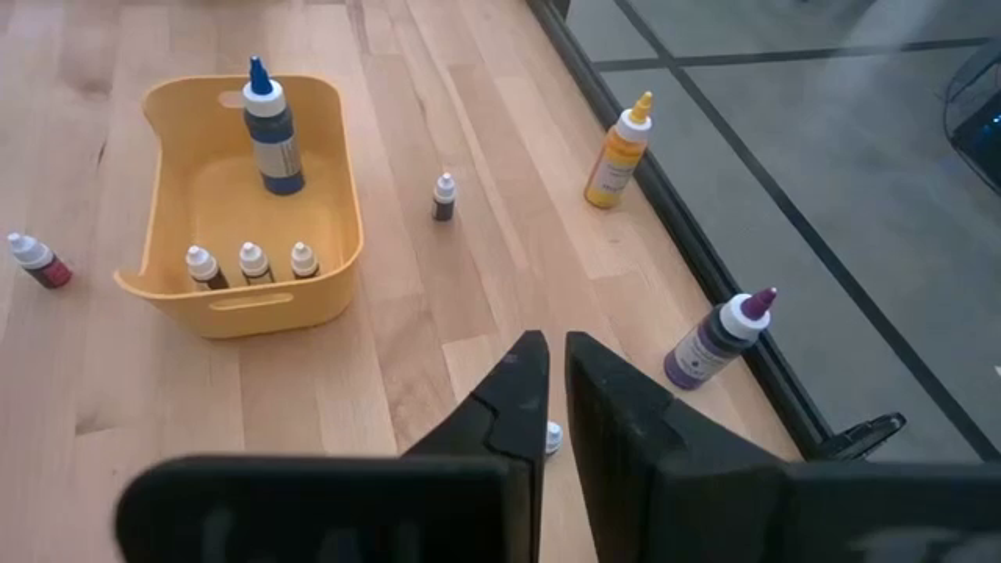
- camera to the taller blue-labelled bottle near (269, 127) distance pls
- 380 mm
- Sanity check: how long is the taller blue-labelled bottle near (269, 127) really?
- 112 mm
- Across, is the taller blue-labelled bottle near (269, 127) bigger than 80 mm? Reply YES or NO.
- NO
